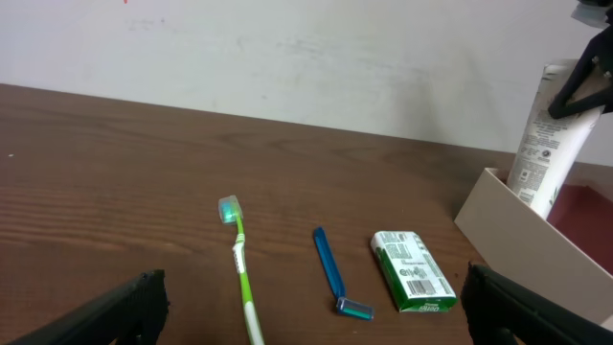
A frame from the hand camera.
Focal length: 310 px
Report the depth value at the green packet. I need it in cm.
28.6
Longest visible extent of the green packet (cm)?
8.4
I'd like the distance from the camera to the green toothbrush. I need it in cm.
34.5
